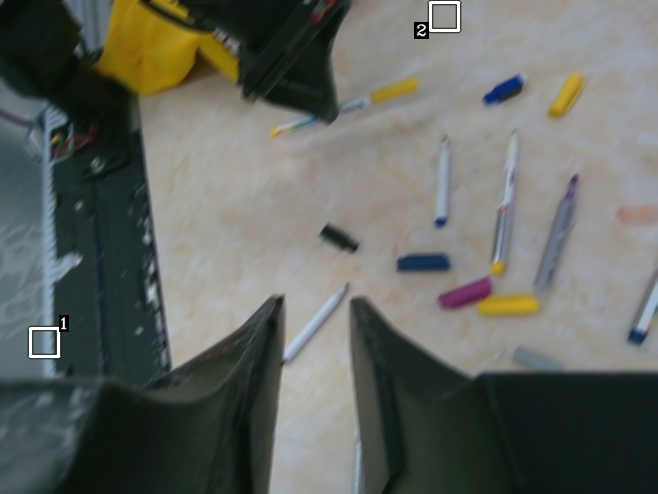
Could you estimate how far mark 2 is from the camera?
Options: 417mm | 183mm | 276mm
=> 417mm
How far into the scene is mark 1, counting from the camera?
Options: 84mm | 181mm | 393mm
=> 393mm
